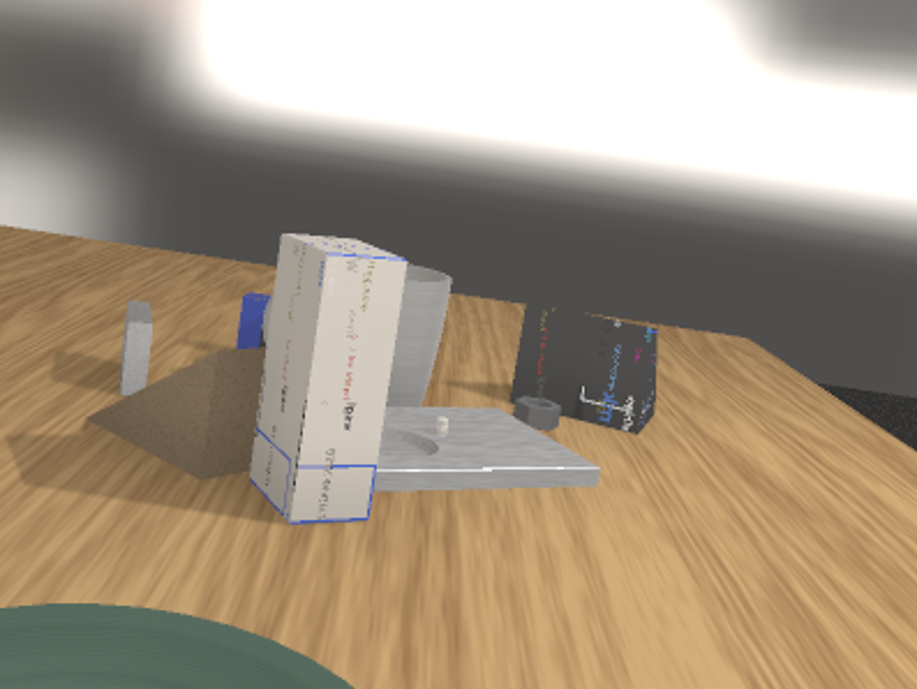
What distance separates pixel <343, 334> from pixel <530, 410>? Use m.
approx. 0.25 m

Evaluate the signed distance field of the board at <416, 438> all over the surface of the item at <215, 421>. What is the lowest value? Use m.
approx. 0.02 m

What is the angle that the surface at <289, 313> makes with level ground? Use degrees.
approx. 90 degrees

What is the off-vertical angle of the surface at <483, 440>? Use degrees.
approx. 90 degrees

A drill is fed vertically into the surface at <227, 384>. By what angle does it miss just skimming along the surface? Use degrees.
approx. 0 degrees

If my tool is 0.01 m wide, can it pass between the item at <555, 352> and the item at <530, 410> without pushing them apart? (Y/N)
Y

